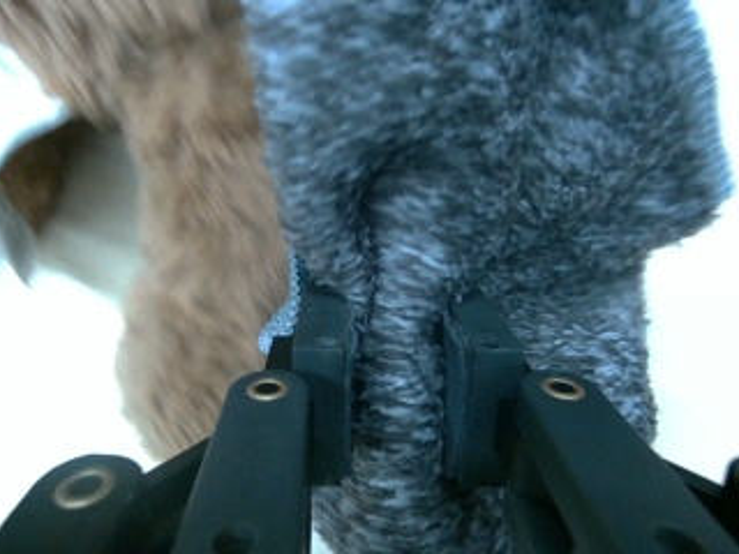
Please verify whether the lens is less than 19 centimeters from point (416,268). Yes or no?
yes

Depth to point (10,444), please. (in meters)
0.148 meters

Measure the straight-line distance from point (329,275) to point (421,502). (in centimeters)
4.2 centimeters

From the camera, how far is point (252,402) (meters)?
0.067 meters

